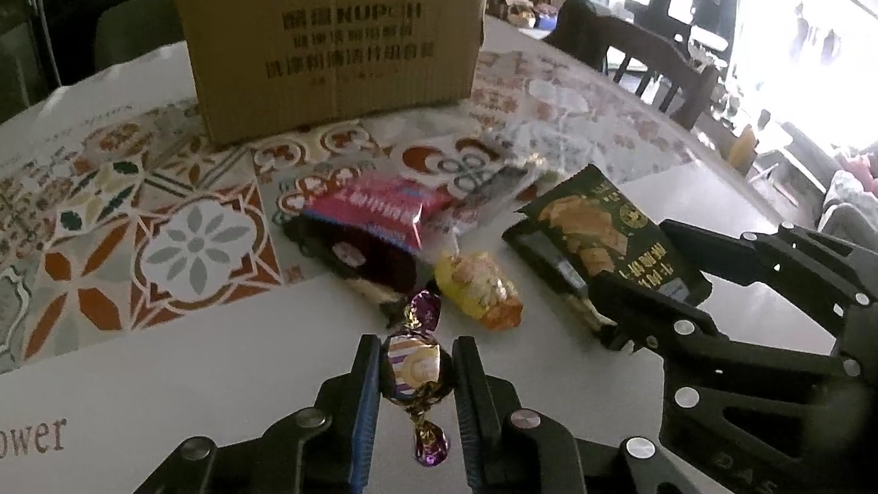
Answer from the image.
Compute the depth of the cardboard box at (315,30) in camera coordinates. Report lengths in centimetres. Roughly 22.7 centimetres from the viewpoint.
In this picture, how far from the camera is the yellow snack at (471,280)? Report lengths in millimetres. Close to 171 millimetres.
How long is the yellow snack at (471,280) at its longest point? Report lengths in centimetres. 4.5 centimetres.
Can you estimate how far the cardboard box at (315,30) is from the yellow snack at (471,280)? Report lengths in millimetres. About 198 millimetres, straight-line.
